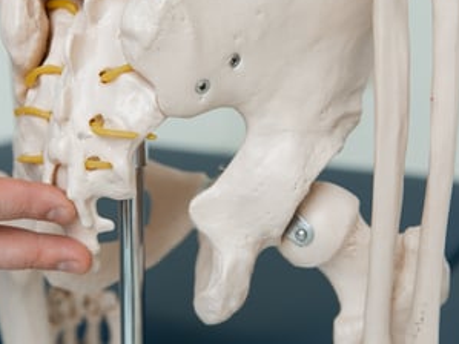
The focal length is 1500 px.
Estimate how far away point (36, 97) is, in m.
0.616
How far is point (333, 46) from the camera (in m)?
0.579
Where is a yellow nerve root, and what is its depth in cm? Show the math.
Position in the image: (109, 132)
Opposite edges: (89, 123), (137, 137)
Apparent size = sqrt((137 - 89)^2 + (137 - 123)^2) = 50 px
Real size ≈ 1.9 cm
Distance = focal length * real size / apparent size = 1500 * 1.9 / 50 = 57.0 cm
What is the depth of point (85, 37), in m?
0.588
